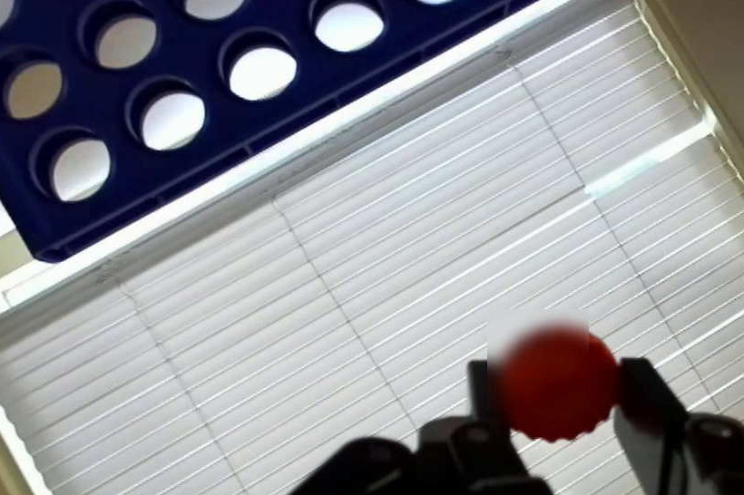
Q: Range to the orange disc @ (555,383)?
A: 15.3 cm
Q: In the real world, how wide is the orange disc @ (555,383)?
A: 2.8 cm
